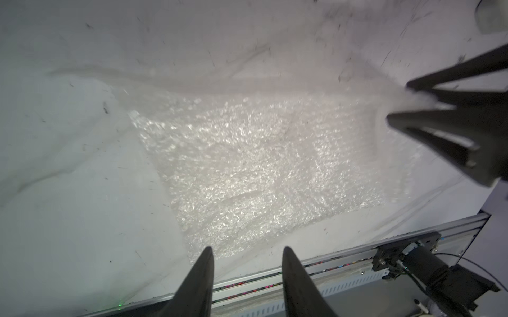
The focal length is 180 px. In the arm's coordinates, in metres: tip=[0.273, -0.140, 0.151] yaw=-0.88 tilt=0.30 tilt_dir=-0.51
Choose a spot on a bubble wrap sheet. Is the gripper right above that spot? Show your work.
Bubble wrap sheet: pixel (267, 162)
Where the gripper would land: (220, 160)
Offset right in the image: about 0.059 m
Offset up in the image: about -0.009 m
Image right, in the arm's axes = (cos(yaw), sin(yaw)) = (cos(-0.88), sin(-0.88)) = (0.637, -0.771)
Image up, in the arm's axes = (-sin(yaw), cos(yaw)) = (0.771, 0.637)
Move = offset right * image right + offset up * image up = 0.059 * (0.637, -0.771) + (-0.009) * (0.771, 0.637) = (0.031, -0.051) m
Goal = tip + move = (0.273, -0.140) + (0.031, -0.051) = (0.304, -0.191) m
Length of the move = sqrt(0.031^2 + (-0.051)^2) = 0.060 m
Lined up (within 0.02 m)? 0.060 >= 0.02, so no
